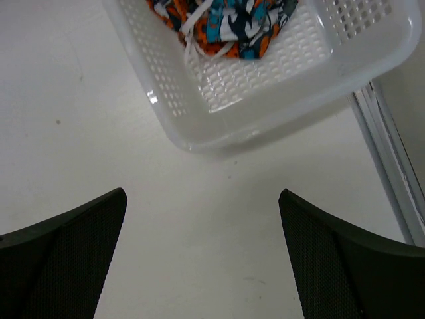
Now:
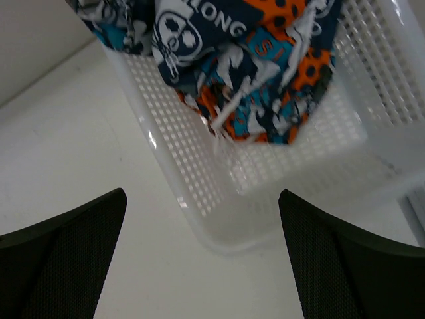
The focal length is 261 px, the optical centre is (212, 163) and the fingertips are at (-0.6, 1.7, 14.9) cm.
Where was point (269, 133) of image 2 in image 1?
[241, 46]
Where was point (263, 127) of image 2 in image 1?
[236, 35]
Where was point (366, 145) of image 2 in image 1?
[330, 60]
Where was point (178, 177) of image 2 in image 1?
[149, 71]
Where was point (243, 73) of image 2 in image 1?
out of view
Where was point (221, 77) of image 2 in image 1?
out of view
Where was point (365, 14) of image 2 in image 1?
out of view
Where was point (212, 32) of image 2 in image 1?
out of view
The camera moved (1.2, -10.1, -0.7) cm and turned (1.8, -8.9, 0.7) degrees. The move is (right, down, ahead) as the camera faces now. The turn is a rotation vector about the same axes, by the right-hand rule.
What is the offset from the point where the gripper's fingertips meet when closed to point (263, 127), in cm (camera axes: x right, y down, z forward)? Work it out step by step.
Same point in image 1: (236, 35)
Lens distortion: small
With the camera's turn undone = (236, 35) rotated by (-1.8, 8.9, -0.7) degrees = (276, 41)
Disparity in y = 41 - 127 = -86 px
Pixels from centre = 41 - 163 = -122 px
Depth = (focal length × move down - pixels from centre × move ahead) / disparity = (261 × (-10.1) - (-122) × (-0.7)) / (-86) = (-2636.1 - 85.4) / (-86) = -2721.5 / (-86) = 31.6 cm
Right of the camera = (x - centre x) × depth / focal length = (263 - 212) × 31.6 / 261 = 6.2 cm
Down from the camera = (y - centre y) × depth / focal length = (127 - 163) × 31.6 / 261 = -4.4 cm
From the fingertips = (right, down, depth) - fingertips = (6.2, -4.4, 31.6) - (-0.6, 1.7, 14.9) = (6.8, -6.1, 16.7) cm
Between the fingers? no
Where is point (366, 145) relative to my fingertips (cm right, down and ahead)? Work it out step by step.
Same point in image 1: (330, 60)
Lens distortion: small
With the camera's turn undone = (330, 60) rotated by (-1.8, 8.9, -0.7) degrees = (380, 59)
Disparity in y = 59 - 145 = -86 px
Pixels from centre = 59 - 163 = -104 px
Depth = (focal length × move down - pixels from centre × move ahead) / disparity = (261 × (-10.1) - (-104) × (-0.7)) / (-86) = (-2636.1 - 72.8) / (-86) = -2708.9 / (-86) = 31.5 cm
Right of the camera = (x - centre x) × depth / focal length = (366 - 212) × 31.5 / 261 = 18.6 cm
Down from the camera = (y - centre y) × depth / focal length = (145 - 163) × 31.5 / 261 = -2.2 cm
From the fingertips = (right, down, depth) - fingertips = (18.6, -2.2, 31.5) - (-0.6, 1.7, 14.9) = (19.2, -3.9, 16.6) cm
Between the fingers? no
